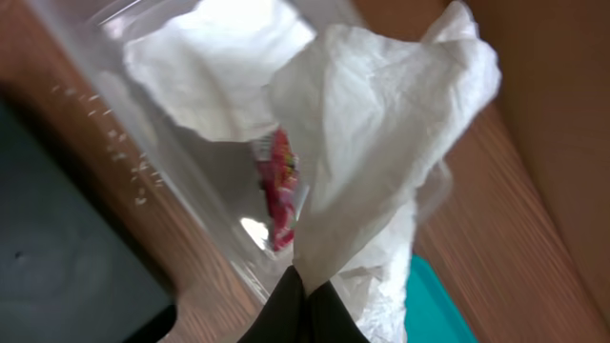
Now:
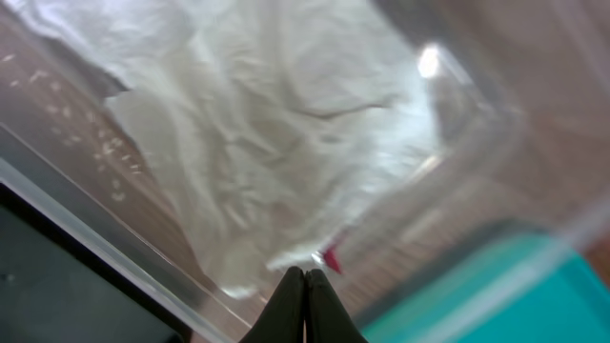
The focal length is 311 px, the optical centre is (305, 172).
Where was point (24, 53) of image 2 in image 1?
[106, 95]
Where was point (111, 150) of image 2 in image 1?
[145, 166]
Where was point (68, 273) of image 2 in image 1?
[75, 258]
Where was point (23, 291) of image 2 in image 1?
[26, 271]
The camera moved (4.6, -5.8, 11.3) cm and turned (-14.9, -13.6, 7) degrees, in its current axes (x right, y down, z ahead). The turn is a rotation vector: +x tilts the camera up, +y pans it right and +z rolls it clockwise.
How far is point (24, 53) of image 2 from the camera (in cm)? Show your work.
In image 1: (106, 95)
Lens distortion: small
Without the rotation = (106, 95) rotated by (14.9, 13.6, -7) degrees = (174, 37)
Parallax in x = 174 - 24 = 150 px
Pixels from centre = 174 - 305 = -131 px
Depth = (focal length * move right - pixels from centre * move ahead) / parallax = (311 * 4.6 - (-131) * 11.3) / 150 = (1430.6 - (-1480.3)) / 150 = 2910.9 / 150 = 19.4 cm
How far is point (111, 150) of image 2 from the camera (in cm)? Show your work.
In image 1: (145, 166)
Lens distortion: small
Without the rotation = (145, 166) rotated by (14.9, 13.6, -7) degrees = (222, 101)
Parallax in x = 222 - 111 = 111 px
Pixels from centre = 222 - 305 = -83 px
Depth = (focal length * move right - pixels from centre * move ahead) / parallax = (311 * 4.6 - (-83) * 11.3) / 111 = (1430.6 - (-937.9)) / 111 = 2368.5 / 111 = 21.3 cm
